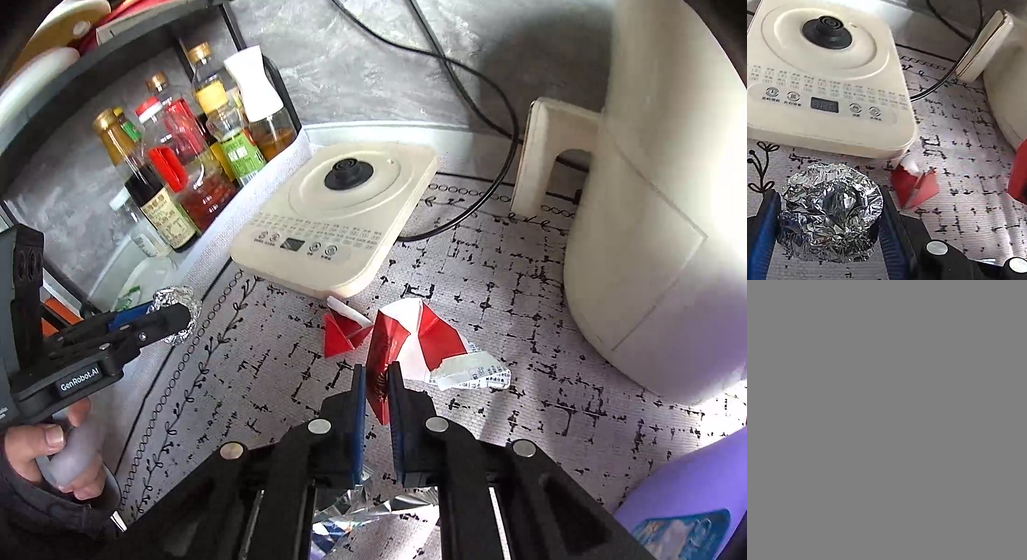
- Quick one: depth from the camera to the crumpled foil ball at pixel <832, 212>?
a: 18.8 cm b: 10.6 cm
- b
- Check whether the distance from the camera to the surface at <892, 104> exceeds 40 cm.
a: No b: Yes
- a
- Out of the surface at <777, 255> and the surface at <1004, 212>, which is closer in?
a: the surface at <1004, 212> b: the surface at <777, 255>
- b
